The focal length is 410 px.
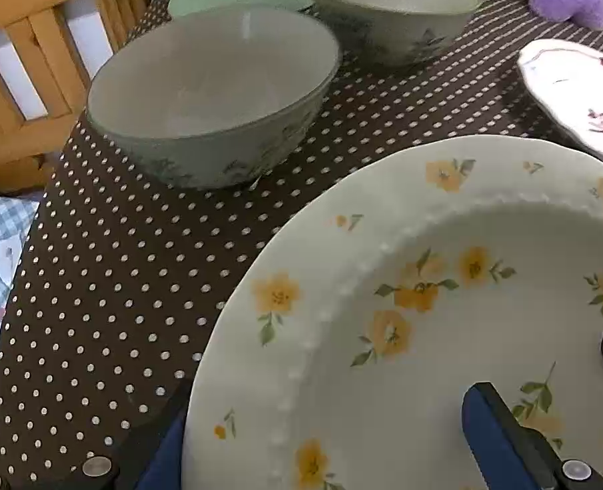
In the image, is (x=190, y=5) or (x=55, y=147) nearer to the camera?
(x=190, y=5)

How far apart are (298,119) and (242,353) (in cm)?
10.6

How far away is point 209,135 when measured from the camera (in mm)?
147

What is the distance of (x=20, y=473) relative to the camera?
0.142 m

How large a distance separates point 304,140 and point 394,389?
173mm

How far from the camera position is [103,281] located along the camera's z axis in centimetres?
19.8

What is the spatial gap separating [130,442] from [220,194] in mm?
164

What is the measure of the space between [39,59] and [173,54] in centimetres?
45.5

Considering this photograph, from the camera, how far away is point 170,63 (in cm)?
21.2

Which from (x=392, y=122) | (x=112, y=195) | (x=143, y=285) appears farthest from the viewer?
(x=392, y=122)

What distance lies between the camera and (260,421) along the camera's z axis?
9.2 centimetres

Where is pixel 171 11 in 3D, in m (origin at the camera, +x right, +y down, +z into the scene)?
(-0.140, -0.246, 0.367)

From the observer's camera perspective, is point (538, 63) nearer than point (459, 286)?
No

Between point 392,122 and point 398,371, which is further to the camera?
point 392,122

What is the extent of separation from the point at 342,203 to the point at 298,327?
3.6 centimetres

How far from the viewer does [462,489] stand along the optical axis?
10.4 cm

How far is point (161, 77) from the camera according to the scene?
0.689 feet

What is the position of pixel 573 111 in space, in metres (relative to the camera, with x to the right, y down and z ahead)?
(0.207, -0.108, 0.255)

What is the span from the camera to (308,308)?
10.4cm

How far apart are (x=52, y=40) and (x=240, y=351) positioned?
23.48 inches

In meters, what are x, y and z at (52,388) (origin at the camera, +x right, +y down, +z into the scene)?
(-0.125, 0.068, 0.168)

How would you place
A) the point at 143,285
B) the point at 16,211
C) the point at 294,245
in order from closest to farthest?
the point at 294,245
the point at 143,285
the point at 16,211

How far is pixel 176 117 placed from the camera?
21.7 cm
